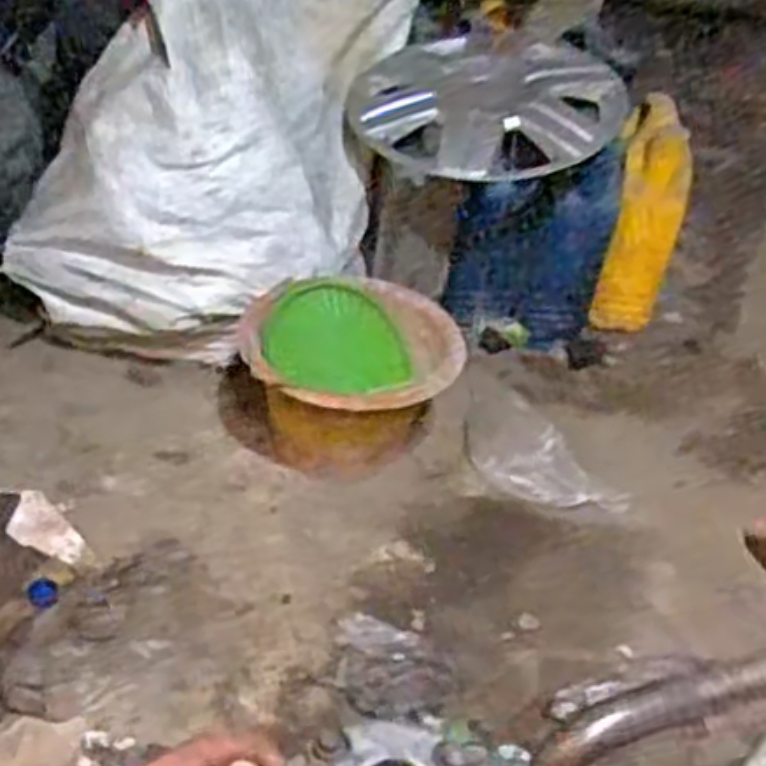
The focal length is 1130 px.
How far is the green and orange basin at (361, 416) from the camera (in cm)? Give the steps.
Edge pixels: (241, 358), (466, 358)
Physical size: about 26.9 cm
Apparent size = 466 - 241 = 225 px
Depth = focal length * physical size / apparent size = 1130 * 26.9 / 225 = 135.1 cm
